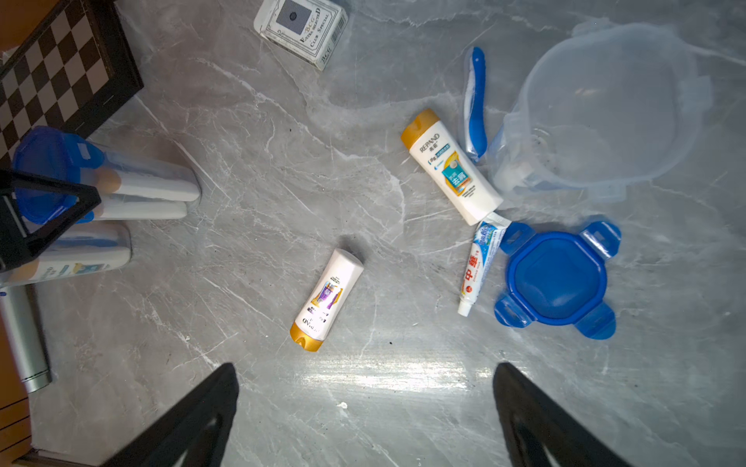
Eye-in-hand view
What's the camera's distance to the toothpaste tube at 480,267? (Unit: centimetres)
26.9
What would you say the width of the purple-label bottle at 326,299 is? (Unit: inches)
1.5
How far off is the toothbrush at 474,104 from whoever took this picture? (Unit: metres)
0.275
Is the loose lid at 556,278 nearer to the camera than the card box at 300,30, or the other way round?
loose lid
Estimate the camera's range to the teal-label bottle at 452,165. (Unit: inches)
10.6
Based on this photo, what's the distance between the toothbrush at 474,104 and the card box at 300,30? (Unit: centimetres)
22.3
